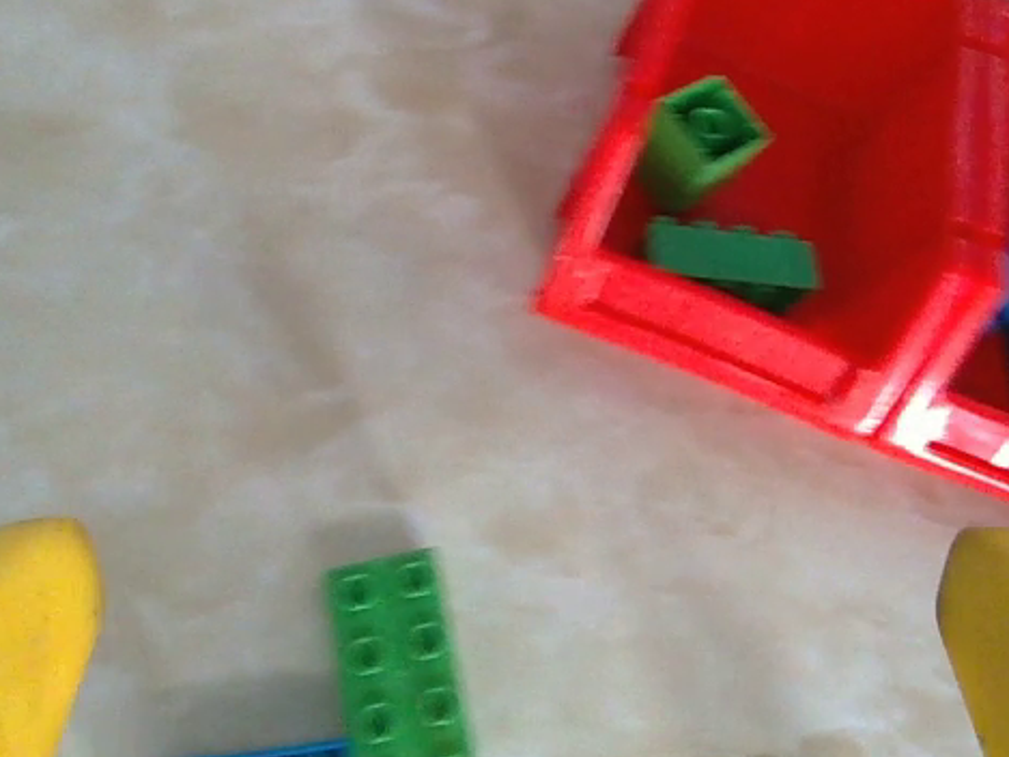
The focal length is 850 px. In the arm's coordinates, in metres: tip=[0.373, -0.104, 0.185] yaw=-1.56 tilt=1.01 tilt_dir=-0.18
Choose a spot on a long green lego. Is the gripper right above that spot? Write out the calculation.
Long green lego: pixel (399, 665)
Going straight down, the gripper lands at: (351, 666)
Gap right in the image ≈ 0.012 m
Gap up in the image ≈ 0.000 m
Image right, in the arm's axes = (cos(yaw), sin(yaw)) = (cos(-1.56), sin(-1.56)) = (0.011, -1.000)
Image up, in the arm's axes = (-sin(yaw), cos(yaw)) = (1.000, 0.011)
Move = gap right × image right + gap up × image up = 0.012 × (0.011, -1.000) + 0.000 × (1.000, 0.011) = (0.000, -0.012) m
Target = tip + move = (0.373, -0.104) + (0.000, -0.012) = (0.373, -0.116) m
Length of the move = √(0.000² + (-0.012)²) = 0.012 m
Lined up (within 0.02 m)? 0.012 < 0.02, so yes
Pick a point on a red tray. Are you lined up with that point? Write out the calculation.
Red tray: pixel (700, 343)
Going straight down, the gripper lands at: (351, 666)
Gap right in the image ≈ 0.101 m
Gap up in the image ≈ 0.098 m
Image right, in the arm's axes = (cos(yaw), sin(yaw)) = (cos(-1.56), sin(-1.56)) = (0.011, -1.000)
Image up, in the arm's axes = (-sin(yaw), cos(yaw)) = (1.000, 0.011)
Move = gap right × image right + gap up × image up = 0.101 × (0.011, -1.000) + 0.098 × (1.000, 0.011) = (0.099, -0.100) m
Target = tip + move = (0.373, -0.104) + (0.099, -0.100) = (0.472, -0.204) m
Length of the move = √(0.099² + (-0.100)²) = 0.141 m
Lined up (within 0.02 m)? 0.141 ≥ 0.02, so no
